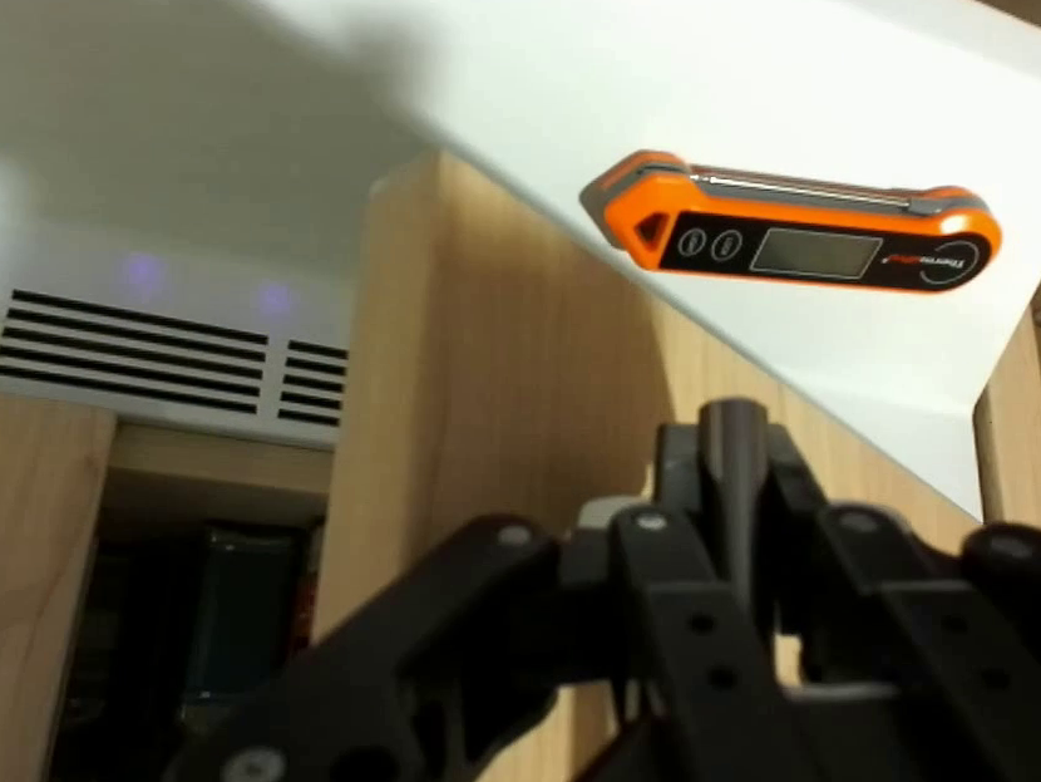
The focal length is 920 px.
1. Is the folding orange thermometer neither left of the centre nor in the exact middle of the photo?
yes
2. Before grasping, the arm should get the folding orange thermometer into the image centre. Should the camera yaw left or right?
right
